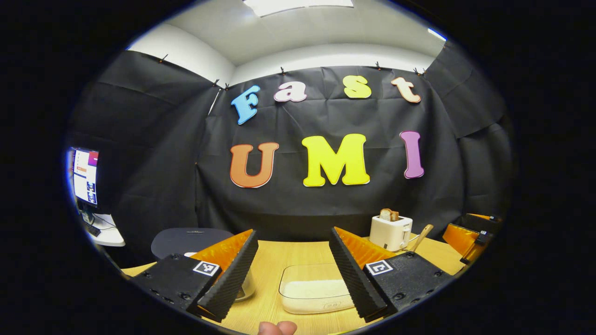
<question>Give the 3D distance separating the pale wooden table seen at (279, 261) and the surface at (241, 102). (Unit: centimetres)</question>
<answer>112.4cm.</answer>
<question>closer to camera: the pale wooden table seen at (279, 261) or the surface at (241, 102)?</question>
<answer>The pale wooden table seen at (279, 261).</answer>
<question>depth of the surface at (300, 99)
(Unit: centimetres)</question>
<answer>81.9cm.</answer>
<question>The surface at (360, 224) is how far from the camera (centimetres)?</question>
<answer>63.4cm.</answer>
